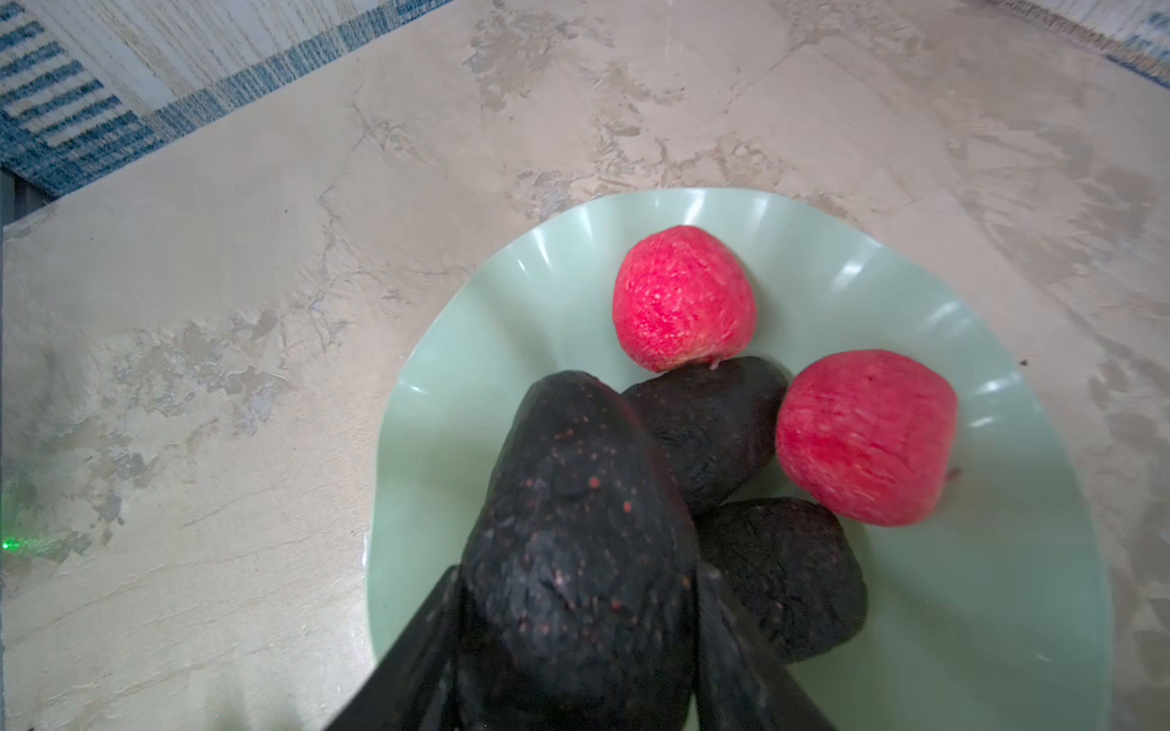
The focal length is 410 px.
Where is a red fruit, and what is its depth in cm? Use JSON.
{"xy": [867, 420], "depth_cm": 12.9}
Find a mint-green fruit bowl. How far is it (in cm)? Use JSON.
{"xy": [981, 646], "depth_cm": 12.5}
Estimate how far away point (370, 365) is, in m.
0.238
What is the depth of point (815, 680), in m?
0.142
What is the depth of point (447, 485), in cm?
16.1
